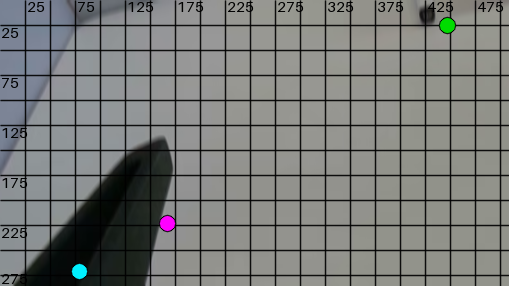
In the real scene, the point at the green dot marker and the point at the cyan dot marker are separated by 41.0cm, point to point.
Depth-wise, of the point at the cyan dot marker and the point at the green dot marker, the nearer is the point at the cyan dot marker.
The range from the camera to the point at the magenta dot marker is 37.2cm.
